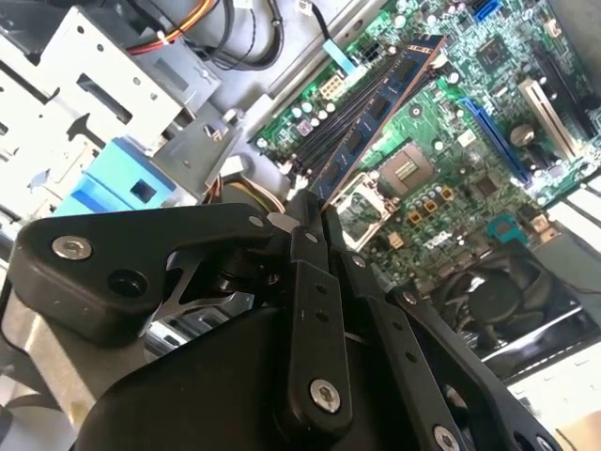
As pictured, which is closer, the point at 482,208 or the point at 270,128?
the point at 270,128

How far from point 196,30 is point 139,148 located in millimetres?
164

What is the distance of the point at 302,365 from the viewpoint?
0.065 metres

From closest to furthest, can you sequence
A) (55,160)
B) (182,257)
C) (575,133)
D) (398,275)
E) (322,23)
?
(182,257) < (55,160) < (322,23) < (575,133) < (398,275)

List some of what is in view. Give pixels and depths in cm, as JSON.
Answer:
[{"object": "green motherboard", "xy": [470, 141], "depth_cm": 33.5}, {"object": "ram", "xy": [381, 117], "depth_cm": 14.9}]

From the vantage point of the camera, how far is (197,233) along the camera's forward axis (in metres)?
0.091

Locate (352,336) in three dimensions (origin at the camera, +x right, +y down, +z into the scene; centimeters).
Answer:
(1.3, 2.7, 9.0)

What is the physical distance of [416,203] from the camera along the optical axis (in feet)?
1.174

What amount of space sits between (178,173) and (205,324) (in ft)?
0.355

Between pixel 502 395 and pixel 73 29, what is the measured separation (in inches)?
8.41

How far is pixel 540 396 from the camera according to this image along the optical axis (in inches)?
10.37

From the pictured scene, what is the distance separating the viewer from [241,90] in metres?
0.330

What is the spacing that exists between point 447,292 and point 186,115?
0.889 ft

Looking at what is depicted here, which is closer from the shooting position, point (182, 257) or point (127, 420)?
point (127, 420)

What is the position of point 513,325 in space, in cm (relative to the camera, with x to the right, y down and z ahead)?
(15.8, 7.5, 27.3)

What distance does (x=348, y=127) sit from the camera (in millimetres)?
324

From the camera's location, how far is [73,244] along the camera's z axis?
0.228 feet

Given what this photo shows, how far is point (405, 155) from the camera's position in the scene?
1.116 feet
